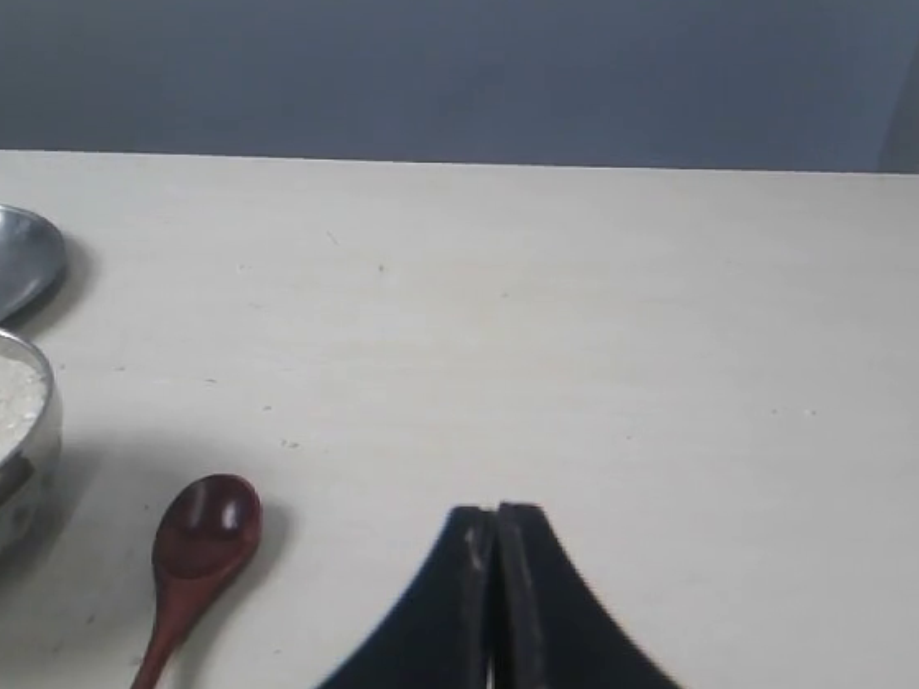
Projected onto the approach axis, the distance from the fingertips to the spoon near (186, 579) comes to 15.7 cm.
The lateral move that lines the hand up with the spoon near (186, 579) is 11.6 cm left.
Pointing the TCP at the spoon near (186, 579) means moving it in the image down.
